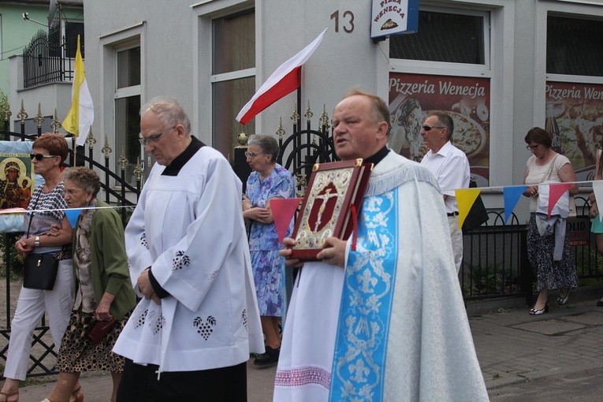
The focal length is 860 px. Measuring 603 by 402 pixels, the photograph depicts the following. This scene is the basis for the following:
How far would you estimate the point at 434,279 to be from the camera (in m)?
3.51

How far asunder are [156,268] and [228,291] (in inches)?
14.5

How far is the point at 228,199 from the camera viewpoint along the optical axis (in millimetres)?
4156

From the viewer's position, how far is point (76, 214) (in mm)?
5723

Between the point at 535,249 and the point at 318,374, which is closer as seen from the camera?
the point at 318,374

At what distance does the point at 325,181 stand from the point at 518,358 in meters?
4.01

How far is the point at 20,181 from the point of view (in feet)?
21.7

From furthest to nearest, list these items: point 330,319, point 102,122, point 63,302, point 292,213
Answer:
1. point 102,122
2. point 292,213
3. point 63,302
4. point 330,319

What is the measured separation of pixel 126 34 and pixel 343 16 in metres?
4.60

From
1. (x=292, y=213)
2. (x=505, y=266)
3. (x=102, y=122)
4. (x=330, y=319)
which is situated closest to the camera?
(x=330, y=319)

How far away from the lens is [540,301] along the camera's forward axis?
899 centimetres

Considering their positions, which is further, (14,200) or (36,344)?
(36,344)

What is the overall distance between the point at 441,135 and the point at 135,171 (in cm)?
270

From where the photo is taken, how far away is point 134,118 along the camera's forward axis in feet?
42.5

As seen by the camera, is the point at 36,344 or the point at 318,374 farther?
the point at 36,344

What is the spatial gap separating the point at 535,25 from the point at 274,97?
3.61 metres

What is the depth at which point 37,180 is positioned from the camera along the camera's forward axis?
6.84 meters

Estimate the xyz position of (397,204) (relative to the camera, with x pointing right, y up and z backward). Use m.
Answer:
(0.40, -0.01, -3.56)

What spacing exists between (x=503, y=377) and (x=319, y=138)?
3.42 metres

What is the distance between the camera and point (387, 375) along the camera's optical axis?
3467 millimetres

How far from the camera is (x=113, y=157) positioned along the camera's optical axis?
13375mm

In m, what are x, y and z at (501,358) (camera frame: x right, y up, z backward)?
(1.67, -1.31, -7.15)

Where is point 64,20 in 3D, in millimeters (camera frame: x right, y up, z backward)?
(-6143, 4664, -22172)
